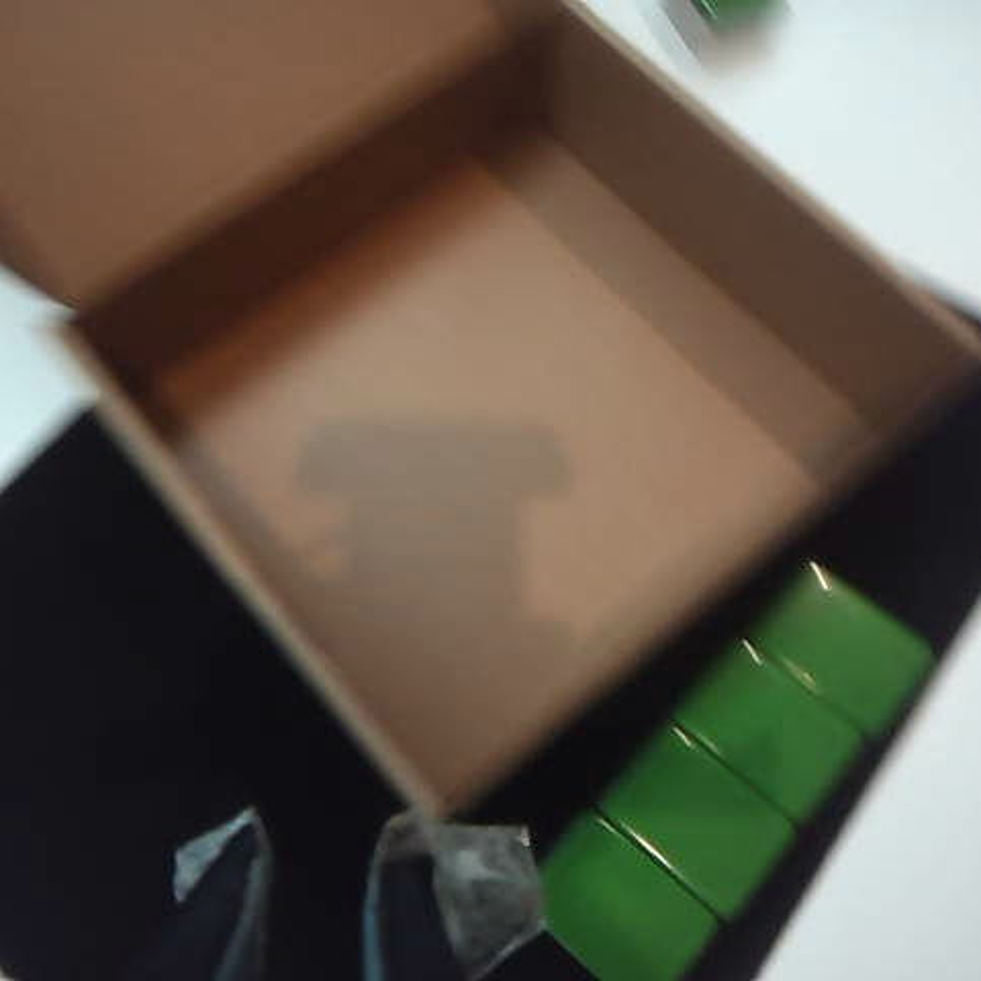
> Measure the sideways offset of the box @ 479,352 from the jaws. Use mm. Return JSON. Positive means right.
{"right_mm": 33}
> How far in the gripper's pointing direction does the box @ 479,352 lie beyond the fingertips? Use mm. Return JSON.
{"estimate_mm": 257}
